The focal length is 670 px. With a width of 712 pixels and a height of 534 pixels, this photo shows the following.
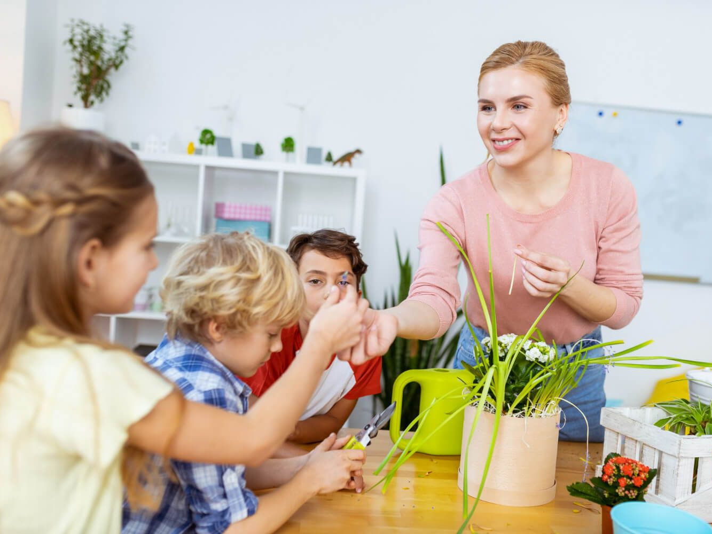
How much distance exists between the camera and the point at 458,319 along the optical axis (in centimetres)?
368

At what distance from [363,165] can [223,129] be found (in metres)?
0.81

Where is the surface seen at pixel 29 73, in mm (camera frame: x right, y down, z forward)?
(-1654, -981, 3400)

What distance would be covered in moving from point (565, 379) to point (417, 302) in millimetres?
400

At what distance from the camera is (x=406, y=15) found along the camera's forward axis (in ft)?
12.3

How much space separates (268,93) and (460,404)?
2784 millimetres

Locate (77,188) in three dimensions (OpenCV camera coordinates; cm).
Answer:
(-34, -10, 83)

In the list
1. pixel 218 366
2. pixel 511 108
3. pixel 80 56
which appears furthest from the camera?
pixel 80 56

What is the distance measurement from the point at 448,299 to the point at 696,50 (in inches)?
123

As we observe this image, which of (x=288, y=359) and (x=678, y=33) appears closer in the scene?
(x=288, y=359)

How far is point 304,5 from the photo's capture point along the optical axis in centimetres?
372

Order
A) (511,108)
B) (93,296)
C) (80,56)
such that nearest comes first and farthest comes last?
1. (93,296)
2. (511,108)
3. (80,56)

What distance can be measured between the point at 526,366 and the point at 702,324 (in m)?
3.18

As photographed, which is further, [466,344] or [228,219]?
[228,219]

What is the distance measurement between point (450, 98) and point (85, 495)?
331cm

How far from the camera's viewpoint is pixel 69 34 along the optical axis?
365 cm

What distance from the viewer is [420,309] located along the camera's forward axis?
153cm

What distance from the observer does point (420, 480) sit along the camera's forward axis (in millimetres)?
1367

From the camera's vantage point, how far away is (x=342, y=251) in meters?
2.02

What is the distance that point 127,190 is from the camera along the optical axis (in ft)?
2.90

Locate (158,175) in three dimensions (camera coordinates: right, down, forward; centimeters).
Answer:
(-110, -51, 372)

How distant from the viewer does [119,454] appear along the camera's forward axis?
35.0 inches
